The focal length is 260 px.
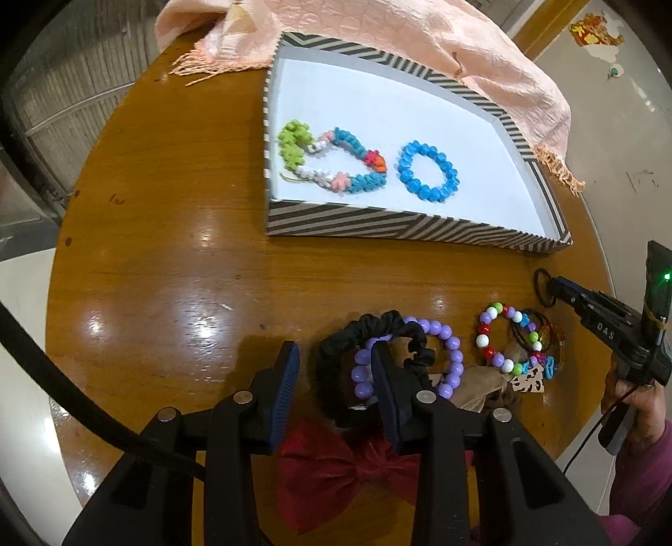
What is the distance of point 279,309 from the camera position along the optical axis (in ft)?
0.43

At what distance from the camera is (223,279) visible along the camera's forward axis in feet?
0.42

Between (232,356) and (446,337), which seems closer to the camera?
(232,356)

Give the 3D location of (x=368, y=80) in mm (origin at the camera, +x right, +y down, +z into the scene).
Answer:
(35, -220, 217)

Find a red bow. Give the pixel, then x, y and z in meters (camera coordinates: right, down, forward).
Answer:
(349,462), at (0.006, 0.087, 0.102)

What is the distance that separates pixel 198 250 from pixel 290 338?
0.07m

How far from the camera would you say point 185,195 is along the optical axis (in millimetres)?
134

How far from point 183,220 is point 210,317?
0.06 meters

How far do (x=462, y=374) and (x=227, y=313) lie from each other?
0.14 metres

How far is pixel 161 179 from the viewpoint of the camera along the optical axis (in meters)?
0.13

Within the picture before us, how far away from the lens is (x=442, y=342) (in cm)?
15.3

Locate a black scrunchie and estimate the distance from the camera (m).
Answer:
[336,349], 0.122 m

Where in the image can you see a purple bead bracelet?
(452, 349)

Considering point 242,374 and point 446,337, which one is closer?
point 242,374

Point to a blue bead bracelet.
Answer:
(429, 172)

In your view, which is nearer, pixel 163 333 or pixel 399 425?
pixel 399 425

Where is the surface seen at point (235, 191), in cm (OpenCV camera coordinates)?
(-6.3, -5.6, 14.4)

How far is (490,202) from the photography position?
21.3cm

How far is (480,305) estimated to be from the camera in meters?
0.17

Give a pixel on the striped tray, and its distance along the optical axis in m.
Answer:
(378,223), 0.134 m

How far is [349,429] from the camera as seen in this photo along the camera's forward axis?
0.404 ft

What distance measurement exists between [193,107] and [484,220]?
0.891 ft
